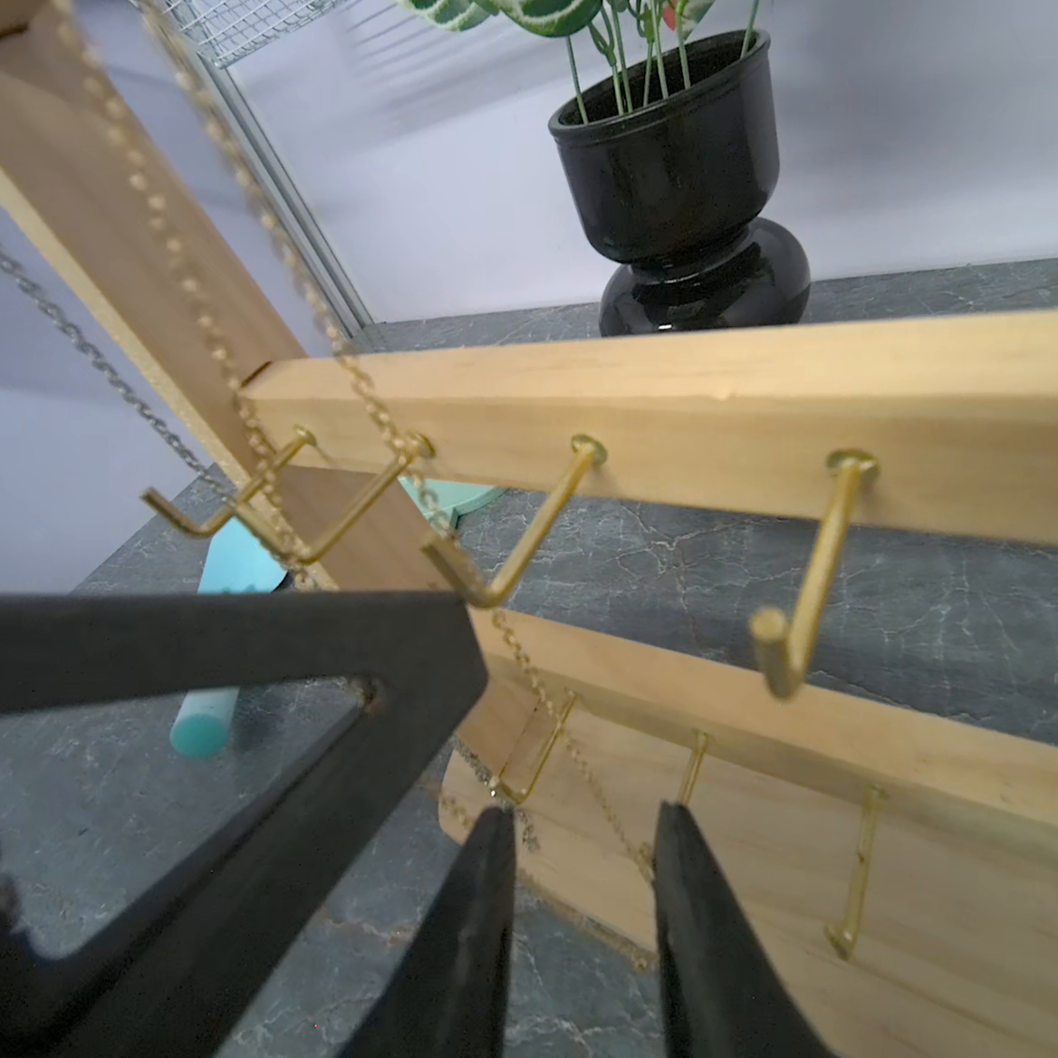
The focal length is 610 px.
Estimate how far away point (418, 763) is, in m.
0.077
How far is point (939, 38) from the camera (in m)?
0.362
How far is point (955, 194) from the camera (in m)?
0.401
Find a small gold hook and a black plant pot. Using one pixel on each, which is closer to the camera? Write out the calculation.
Small gold hook: pixel (303, 440), depth ~ 13.3 cm
Black plant pot: pixel (672, 172), depth ~ 21.4 cm
Comparison: 13.3 < 21.4
Answer: small gold hook
